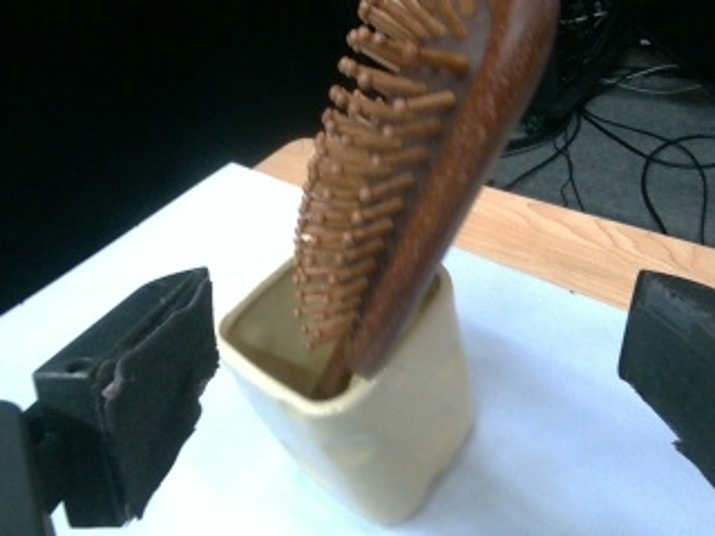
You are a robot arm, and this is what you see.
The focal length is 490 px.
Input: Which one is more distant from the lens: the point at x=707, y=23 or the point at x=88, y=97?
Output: the point at x=707, y=23
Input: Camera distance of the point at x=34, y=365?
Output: The camera is 38.2 centimetres from the point at x=34, y=365.
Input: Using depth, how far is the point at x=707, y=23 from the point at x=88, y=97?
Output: About 156.9 centimetres apart.
